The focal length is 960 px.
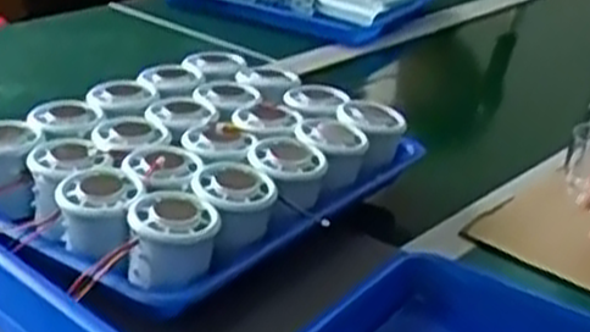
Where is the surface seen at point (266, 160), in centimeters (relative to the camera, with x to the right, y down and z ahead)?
(-2.1, -0.4, 68.8)

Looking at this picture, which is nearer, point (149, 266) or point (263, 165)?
point (149, 266)

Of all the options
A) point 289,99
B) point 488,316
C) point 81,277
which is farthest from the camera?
point 289,99

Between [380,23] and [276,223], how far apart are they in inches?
24.24

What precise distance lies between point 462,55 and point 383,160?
1324 millimetres

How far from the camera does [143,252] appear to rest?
597 mm

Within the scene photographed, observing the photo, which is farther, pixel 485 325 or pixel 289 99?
pixel 289 99

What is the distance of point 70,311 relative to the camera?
554 millimetres

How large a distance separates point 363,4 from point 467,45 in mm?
838

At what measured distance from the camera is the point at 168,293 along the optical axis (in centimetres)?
59.8

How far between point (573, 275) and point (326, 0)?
0.631 metres

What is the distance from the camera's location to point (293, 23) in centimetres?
125.0

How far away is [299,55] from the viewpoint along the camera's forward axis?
47.37 inches

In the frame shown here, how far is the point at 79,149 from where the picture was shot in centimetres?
67.7

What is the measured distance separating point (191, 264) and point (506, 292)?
0.721 feet

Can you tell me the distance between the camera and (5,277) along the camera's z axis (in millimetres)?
595

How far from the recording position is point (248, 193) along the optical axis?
2.094ft

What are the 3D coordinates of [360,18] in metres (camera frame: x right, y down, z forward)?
(0.085, -0.191, 1.242)

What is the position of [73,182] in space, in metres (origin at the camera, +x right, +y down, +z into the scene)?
(-0.146, 0.011, 0.633)

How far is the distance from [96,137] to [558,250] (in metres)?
0.371

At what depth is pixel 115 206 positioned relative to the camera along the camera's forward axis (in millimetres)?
608

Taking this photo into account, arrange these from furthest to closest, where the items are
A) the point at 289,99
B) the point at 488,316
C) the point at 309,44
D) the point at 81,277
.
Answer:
the point at 309,44 → the point at 289,99 → the point at 488,316 → the point at 81,277

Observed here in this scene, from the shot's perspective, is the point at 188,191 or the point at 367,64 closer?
the point at 188,191
